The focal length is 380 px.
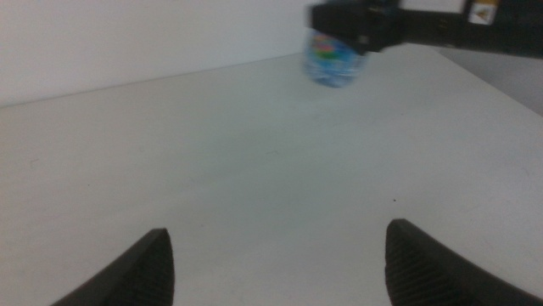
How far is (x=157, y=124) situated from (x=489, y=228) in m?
0.443

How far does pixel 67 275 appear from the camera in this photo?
0.358 m

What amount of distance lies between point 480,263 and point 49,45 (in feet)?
1.856

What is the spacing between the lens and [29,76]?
0.502m

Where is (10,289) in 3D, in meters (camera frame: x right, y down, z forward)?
(-0.233, 0.122, 0.342)

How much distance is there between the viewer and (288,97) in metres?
0.637

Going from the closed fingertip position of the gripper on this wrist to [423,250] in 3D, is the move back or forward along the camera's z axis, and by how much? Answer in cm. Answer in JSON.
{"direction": "back", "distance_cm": 2.4}

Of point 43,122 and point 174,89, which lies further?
point 174,89

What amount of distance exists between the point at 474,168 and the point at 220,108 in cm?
37.3

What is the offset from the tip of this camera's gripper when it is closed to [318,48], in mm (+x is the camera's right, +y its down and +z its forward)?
(39, -128, 238)

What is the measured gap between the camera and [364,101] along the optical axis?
64.9cm

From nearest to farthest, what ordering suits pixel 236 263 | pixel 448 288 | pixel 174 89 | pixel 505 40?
pixel 448 288
pixel 505 40
pixel 236 263
pixel 174 89

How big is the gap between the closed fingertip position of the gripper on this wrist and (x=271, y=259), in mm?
281

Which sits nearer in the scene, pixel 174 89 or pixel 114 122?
pixel 114 122

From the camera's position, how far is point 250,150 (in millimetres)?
524

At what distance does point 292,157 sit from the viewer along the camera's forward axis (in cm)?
51.8

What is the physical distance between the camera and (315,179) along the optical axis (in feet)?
1.597

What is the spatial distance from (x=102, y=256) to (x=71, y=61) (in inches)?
11.06

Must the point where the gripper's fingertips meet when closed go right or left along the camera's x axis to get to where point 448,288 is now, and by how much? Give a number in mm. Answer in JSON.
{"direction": "right", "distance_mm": 34}

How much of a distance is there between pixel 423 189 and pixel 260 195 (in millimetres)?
207

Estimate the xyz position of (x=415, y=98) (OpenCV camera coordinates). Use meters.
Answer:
(0.249, -0.095, 0.673)

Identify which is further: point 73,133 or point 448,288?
point 73,133

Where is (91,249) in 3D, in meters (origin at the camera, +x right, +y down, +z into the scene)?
(-0.179, 0.096, 0.382)

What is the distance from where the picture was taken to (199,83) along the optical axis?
0.638 m

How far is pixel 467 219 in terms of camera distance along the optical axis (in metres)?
0.452

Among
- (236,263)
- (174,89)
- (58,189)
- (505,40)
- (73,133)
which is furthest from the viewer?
(174,89)

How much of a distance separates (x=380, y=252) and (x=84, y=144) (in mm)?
385
